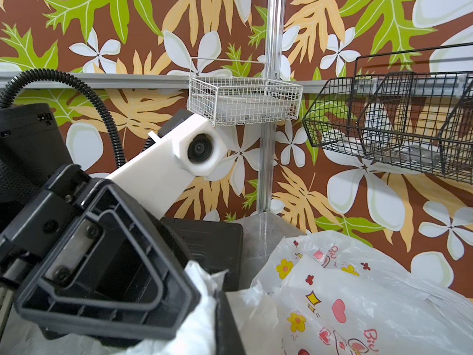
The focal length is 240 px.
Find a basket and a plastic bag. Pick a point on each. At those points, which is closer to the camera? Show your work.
Basket: at (229, 100), depth ≈ 54.7 cm
Plastic bag: at (370, 324), depth ≈ 33.3 cm
Comparison: 33.3 < 54.7
Closer: plastic bag
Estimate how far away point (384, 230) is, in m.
0.538
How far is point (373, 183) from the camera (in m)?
0.544
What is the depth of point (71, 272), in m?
0.112
